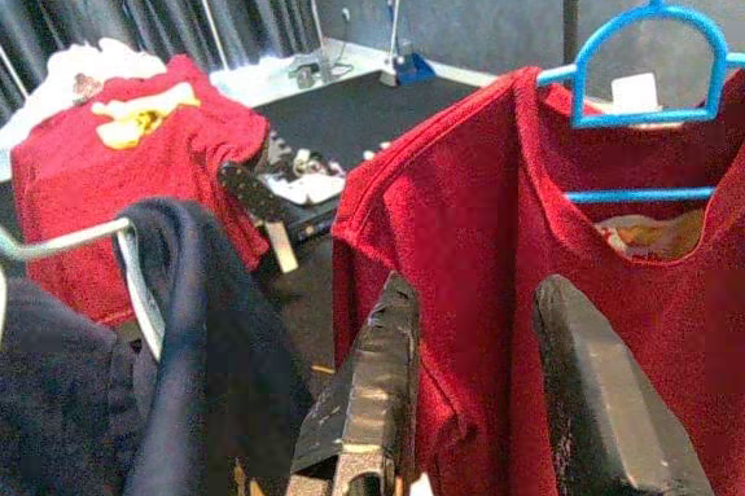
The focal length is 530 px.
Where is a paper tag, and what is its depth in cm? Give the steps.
Location: (635, 92)
Opposite edges: (613, 95), (655, 91)
Size in the image = √((655 - 613)² + (95 - 91)²) = 42 px
Real size ≈ 2.5 cm
Depth = focal length · real size / size in the image = 530 · 2.5 / 42 = 31.5 cm
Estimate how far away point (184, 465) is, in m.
0.171
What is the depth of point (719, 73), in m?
0.281
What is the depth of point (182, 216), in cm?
25.6
